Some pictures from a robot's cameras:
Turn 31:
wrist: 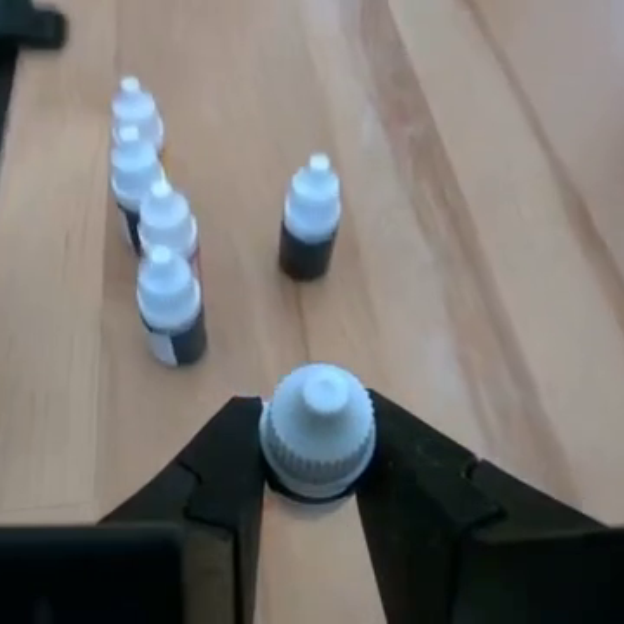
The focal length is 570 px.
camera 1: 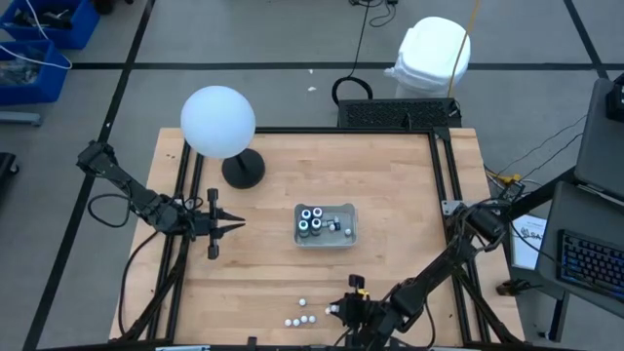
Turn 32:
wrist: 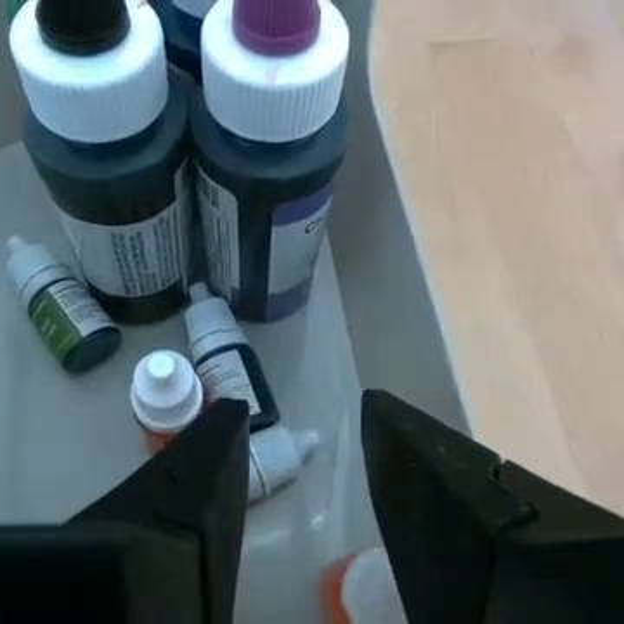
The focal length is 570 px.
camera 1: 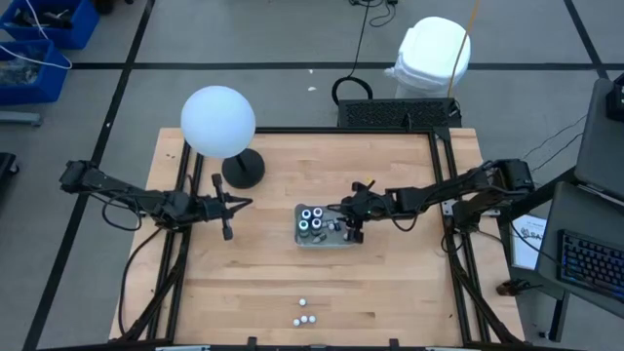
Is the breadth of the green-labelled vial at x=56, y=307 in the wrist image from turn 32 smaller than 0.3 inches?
No.
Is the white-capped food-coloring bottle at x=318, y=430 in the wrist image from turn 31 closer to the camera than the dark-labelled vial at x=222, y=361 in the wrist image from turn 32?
Yes.
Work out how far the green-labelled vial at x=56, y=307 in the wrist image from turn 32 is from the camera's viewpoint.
About 6.4 inches.
